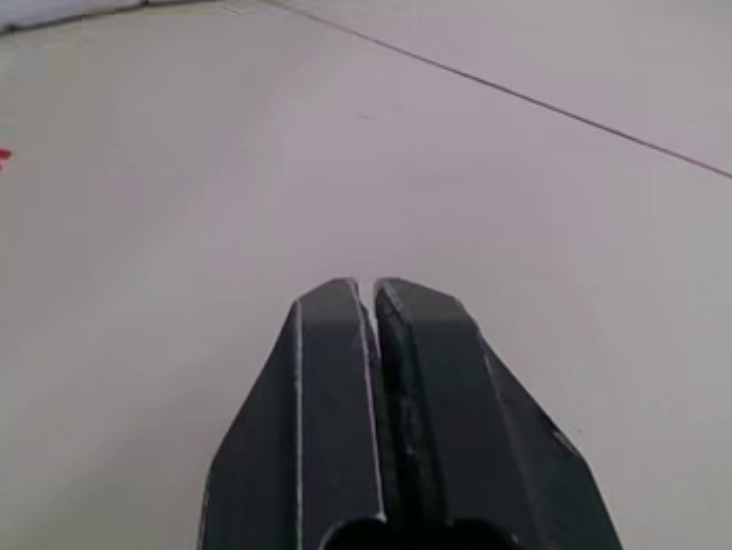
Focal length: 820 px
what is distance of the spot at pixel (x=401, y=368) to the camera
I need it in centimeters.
7.6

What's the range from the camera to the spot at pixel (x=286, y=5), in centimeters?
29.7

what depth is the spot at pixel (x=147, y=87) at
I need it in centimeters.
24.9

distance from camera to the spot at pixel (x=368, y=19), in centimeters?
30.0

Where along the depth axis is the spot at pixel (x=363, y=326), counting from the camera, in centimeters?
8.2

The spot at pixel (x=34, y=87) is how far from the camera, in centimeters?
24.1

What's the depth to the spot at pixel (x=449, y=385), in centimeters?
7.2

